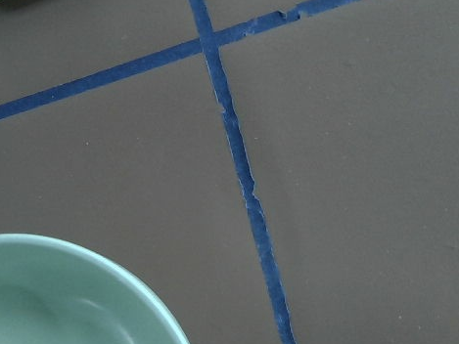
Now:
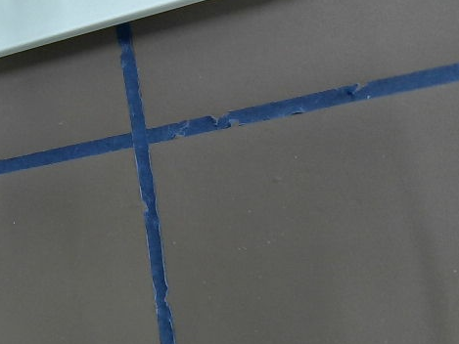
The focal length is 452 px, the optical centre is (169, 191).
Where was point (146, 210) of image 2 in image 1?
[223, 111]
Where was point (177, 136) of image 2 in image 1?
[246, 35]
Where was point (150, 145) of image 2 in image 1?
[220, 47]
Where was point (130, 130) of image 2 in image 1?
[198, 35]
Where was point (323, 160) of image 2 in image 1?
[394, 39]
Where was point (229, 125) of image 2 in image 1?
[298, 17]
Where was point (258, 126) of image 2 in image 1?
[327, 14]
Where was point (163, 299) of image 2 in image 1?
[251, 193]
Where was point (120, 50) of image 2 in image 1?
out of view
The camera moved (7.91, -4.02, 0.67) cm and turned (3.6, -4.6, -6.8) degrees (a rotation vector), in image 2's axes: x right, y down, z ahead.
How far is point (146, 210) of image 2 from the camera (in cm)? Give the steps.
Match in image 1: (223, 111)
Lens distortion: small
With the camera's turn undone = (223, 111) rotated by (-3.6, 4.6, 6.8) degrees = (267, 148)
Parallax in x = 267 − 146 = 121 px
Pixels from centre = 267 − 169 = 98 px
Depth = (focal length × move right − pixels from centre × move ahead) / parallax = (452 × 7.91 − 98 × 0.67) / 121 = (3575.32 − 65.66) / 121 = 3509.66 / 121 = 29.0 cm
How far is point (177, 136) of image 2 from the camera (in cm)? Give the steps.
Match in image 1: (246, 35)
Lens distortion: small
With the camera's turn undone = (246, 35) rotated by (-3.6, 4.6, 6.8) degrees = (298, 76)
Parallax in x = 298 − 177 = 121 px
Pixels from centre = 298 − 169 = 129 px
Depth = (focal length × move right − pixels from centre × move ahead) / parallax = (452 × 7.91 − 129 × 0.67) / 121 = (3575.32 − 86.43) / 121 = 3488.89 / 121 = 28.8 cm
